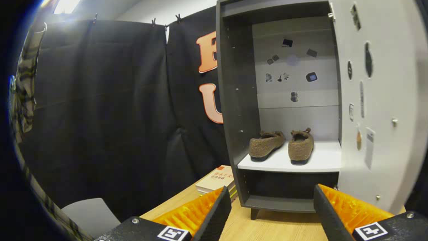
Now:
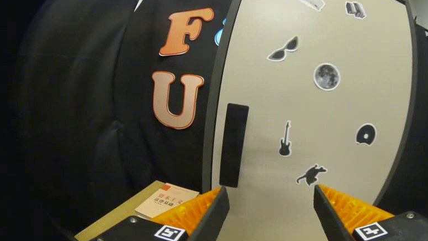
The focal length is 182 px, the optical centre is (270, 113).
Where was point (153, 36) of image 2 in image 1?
[190, 59]
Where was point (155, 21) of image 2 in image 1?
[187, 47]
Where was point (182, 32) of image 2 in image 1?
[210, 51]
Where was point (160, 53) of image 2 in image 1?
[200, 71]
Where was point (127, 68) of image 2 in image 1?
[177, 87]
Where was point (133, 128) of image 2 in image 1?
[194, 133]
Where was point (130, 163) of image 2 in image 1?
[195, 162]
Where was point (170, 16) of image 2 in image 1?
[197, 41]
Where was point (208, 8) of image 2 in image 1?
hidden
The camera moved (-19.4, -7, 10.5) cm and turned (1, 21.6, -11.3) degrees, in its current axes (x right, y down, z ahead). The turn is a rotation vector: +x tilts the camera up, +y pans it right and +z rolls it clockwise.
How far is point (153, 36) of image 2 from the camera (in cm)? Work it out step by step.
Match in image 1: (190, 59)
Lens distortion: too large to triangulate
Estimated depth ≈ 74.3 cm
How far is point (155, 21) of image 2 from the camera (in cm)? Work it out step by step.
Match in image 1: (187, 47)
Lens distortion: too large to triangulate
Estimated depth ≈ 73.8 cm
